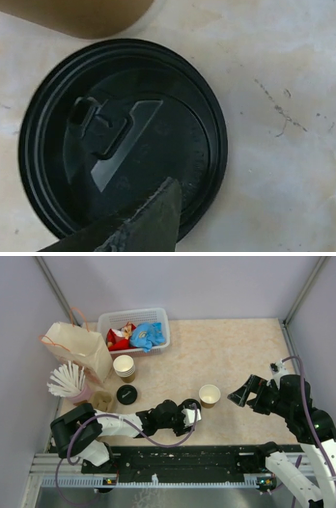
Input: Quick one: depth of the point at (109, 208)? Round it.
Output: Maybe 8 in.
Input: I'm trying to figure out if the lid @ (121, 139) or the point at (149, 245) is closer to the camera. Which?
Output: The nearer one is the point at (149, 245).
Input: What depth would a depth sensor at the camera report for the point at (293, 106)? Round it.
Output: I'd say 7 in.
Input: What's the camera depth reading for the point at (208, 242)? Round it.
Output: Maybe 7 in.
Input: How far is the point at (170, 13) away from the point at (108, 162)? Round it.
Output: Around 3 in, point to point.
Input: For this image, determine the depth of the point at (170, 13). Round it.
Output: 8 in.
